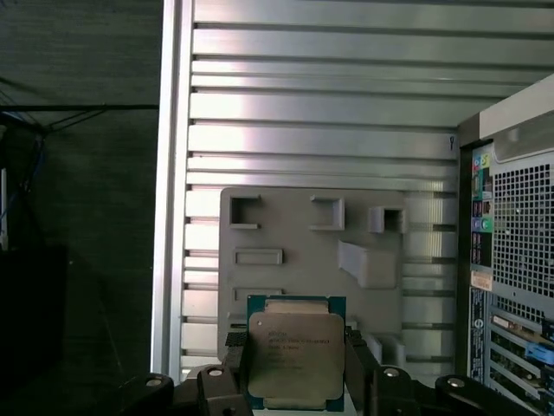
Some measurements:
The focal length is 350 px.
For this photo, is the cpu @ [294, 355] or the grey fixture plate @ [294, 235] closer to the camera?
the cpu
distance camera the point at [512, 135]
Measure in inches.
12.8 in
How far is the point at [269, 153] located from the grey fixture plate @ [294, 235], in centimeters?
10.3 cm
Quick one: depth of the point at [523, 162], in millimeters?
315 mm
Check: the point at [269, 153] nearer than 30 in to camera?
yes
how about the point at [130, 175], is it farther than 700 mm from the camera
yes
